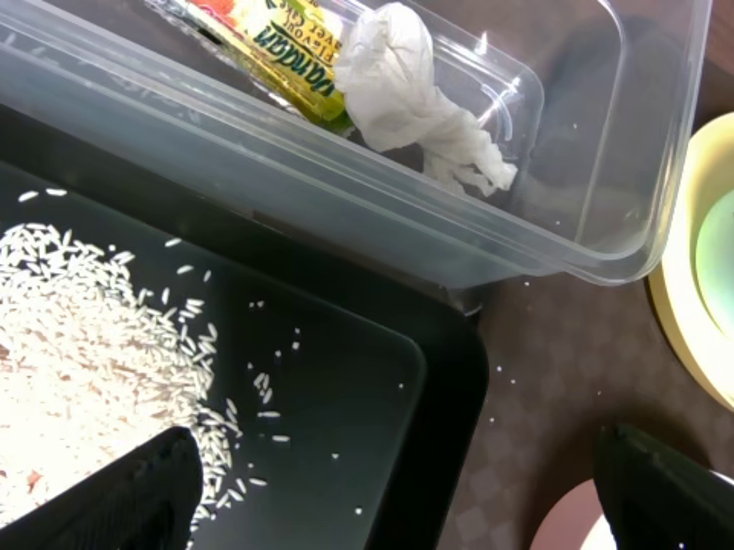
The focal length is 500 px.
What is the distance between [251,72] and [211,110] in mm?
106

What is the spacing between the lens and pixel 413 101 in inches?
7.44

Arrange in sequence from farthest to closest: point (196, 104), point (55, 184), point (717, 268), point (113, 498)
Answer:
point (717, 268), point (55, 184), point (196, 104), point (113, 498)

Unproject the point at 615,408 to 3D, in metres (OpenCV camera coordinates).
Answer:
(0.123, 0.066, 0.239)

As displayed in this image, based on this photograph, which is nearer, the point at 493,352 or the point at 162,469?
the point at 162,469

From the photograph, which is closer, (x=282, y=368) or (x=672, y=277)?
(x=282, y=368)

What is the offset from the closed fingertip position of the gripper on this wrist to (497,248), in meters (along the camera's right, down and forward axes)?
(0.033, -0.042, 0.045)

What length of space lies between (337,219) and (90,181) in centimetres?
9.7

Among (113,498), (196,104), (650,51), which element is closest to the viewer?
(113,498)

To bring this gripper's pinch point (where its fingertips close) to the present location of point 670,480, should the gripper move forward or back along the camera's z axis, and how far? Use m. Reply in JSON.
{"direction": "back", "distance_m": 0.030}

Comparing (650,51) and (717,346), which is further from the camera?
(717,346)

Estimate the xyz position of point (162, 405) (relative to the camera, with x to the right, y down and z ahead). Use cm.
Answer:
(-7.6, 4.9, 18.9)

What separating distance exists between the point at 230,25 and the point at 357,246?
10.8 cm

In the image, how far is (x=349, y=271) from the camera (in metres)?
0.195

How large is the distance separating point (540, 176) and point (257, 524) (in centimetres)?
18.8

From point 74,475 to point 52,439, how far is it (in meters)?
0.015

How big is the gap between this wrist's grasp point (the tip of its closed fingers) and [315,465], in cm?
11.4

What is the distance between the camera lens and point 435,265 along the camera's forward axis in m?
0.194

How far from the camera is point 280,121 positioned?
117 millimetres

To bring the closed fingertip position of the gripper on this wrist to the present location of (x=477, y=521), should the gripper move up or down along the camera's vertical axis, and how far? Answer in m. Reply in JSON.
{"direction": "down", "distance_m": 0.073}

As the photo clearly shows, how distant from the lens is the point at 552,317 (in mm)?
239

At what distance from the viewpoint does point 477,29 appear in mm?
242

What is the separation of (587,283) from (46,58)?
23.5 cm

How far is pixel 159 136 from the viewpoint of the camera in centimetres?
15.5

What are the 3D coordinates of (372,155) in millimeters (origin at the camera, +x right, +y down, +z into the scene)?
(2, -29, 122)

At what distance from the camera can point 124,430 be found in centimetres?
18.4

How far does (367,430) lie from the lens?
206mm
